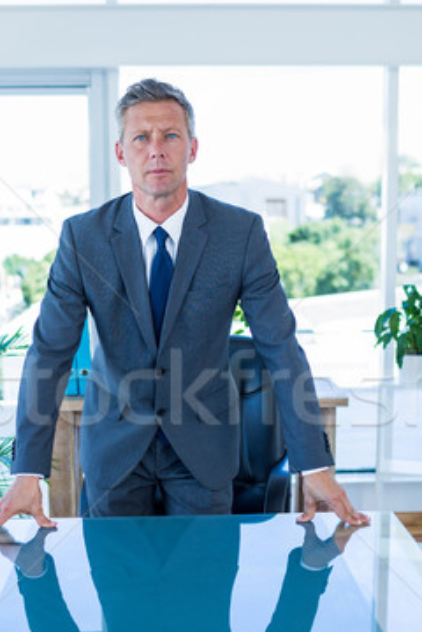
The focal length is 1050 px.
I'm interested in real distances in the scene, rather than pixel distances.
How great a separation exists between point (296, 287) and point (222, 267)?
2523 mm

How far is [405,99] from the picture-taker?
4.73 m

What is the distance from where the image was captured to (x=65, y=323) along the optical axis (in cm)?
230

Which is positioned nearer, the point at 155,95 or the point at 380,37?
the point at 155,95

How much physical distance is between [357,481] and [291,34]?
2.00 m

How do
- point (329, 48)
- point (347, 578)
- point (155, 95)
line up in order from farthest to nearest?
point (329, 48), point (155, 95), point (347, 578)

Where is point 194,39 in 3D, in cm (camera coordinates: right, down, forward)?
(-7, -116, 451)

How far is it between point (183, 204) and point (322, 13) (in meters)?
2.41

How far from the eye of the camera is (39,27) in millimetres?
4455

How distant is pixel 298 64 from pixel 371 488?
1925 millimetres

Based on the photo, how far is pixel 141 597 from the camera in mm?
1640

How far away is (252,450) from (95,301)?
94cm

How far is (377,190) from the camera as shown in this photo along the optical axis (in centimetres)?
481

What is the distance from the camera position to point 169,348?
2.30m

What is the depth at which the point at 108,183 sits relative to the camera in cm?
467

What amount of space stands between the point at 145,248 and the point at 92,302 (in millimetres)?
183

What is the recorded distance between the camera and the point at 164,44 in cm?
451

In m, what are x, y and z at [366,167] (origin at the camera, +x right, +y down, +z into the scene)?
(0.70, -0.67, 4.79)

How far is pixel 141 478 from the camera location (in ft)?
7.75

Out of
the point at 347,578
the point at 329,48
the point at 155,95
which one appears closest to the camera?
the point at 347,578

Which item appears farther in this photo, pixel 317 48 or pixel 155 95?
pixel 317 48

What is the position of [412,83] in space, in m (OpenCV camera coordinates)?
(0.89, -1.02, 4.72)

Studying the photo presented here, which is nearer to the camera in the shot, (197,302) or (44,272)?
(197,302)
